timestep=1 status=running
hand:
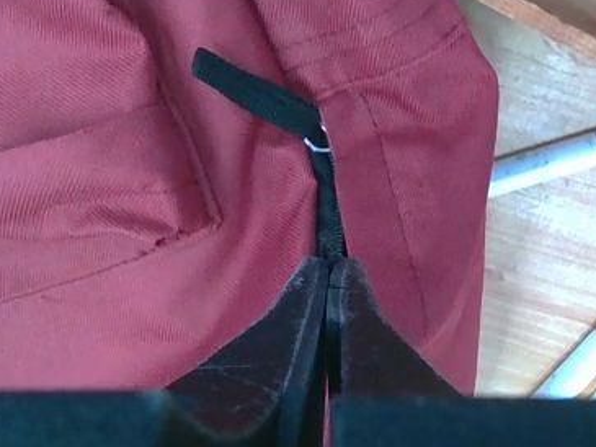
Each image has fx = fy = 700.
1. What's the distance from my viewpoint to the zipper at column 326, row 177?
20.4 centimeters
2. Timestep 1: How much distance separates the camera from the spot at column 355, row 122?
19.3 centimeters
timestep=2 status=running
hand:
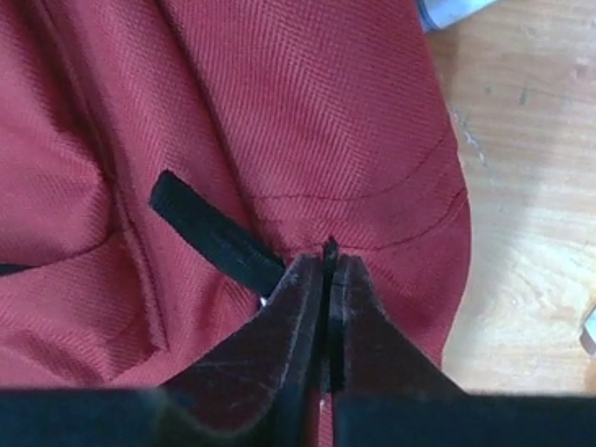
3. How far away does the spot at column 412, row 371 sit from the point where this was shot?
8.6 centimeters
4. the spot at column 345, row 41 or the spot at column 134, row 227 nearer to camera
The spot at column 345, row 41
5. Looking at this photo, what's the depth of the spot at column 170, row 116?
17.2 centimeters
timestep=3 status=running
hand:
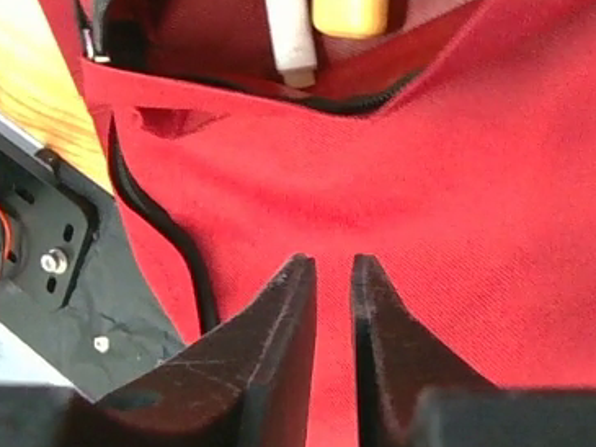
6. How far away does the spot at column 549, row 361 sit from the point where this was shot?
22.0 centimeters
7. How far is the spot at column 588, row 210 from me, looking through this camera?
20.0 centimeters
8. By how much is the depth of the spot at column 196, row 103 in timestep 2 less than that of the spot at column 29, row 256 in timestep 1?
7.4 centimeters
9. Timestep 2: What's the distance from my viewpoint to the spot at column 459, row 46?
21.5 centimeters
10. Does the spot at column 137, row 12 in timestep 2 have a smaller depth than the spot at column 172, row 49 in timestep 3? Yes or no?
Yes
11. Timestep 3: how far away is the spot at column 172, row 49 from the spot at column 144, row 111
2.3 centimeters
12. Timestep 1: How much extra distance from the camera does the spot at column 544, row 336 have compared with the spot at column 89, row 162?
7.4 centimeters
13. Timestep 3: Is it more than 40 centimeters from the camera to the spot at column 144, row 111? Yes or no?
No
